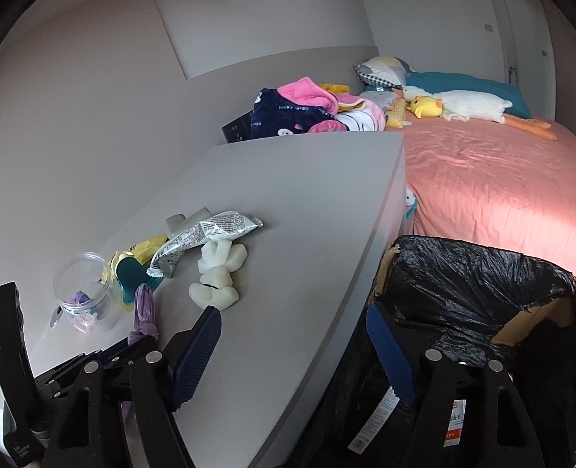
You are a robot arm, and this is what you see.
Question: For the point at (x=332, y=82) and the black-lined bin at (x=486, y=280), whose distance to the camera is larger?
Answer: point at (x=332, y=82)

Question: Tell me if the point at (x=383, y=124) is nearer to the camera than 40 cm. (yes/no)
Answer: no

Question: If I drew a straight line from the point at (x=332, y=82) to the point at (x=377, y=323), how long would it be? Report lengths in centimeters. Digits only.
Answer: 141.9

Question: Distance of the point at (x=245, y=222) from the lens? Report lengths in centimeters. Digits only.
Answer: 24.0

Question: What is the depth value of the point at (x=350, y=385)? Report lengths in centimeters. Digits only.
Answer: 21.4

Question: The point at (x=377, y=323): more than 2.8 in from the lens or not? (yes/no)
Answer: yes

